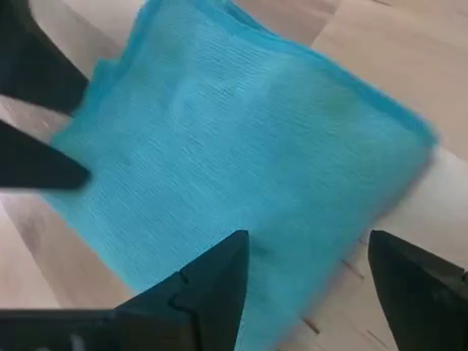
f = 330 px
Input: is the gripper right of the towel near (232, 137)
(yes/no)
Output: Yes
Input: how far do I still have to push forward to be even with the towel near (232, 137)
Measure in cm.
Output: 4.2 cm
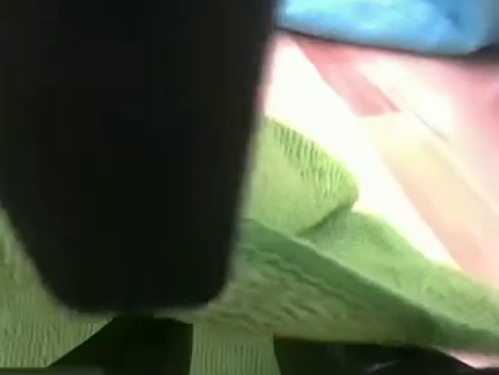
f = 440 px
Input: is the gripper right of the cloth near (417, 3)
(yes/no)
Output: No
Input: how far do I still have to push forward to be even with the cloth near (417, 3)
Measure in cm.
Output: 22.1 cm
